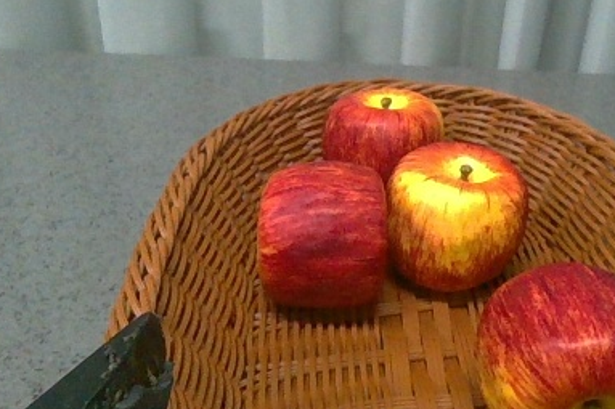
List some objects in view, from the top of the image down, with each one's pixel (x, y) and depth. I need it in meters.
- red apple: [374, 129]; 0.344 m
- red apple: [458, 210]; 0.287 m
- red apple: [321, 226]; 0.270 m

